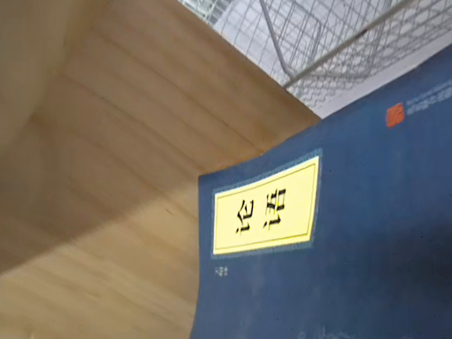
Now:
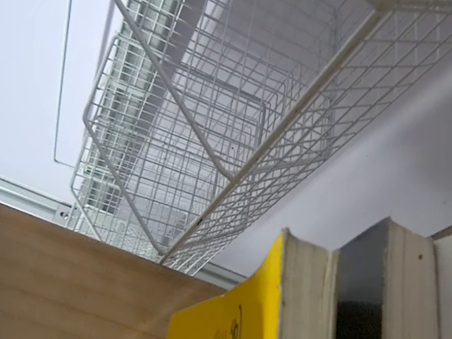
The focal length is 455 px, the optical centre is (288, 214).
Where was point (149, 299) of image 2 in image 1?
[269, 121]
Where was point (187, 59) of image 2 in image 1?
out of view
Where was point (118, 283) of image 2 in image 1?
[242, 95]
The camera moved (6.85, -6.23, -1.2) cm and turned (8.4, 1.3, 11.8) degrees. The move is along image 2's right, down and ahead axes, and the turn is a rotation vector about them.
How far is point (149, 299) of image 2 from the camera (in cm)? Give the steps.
Same point in image 1: (269, 121)
Lens distortion: small, but non-square pixels can throw off triangulation
Depth by eye ≈ 30.7 cm
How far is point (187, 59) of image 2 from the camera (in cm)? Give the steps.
Same point in image 1: out of view, so can't triangulate
Depth by eye ≈ 35.8 cm
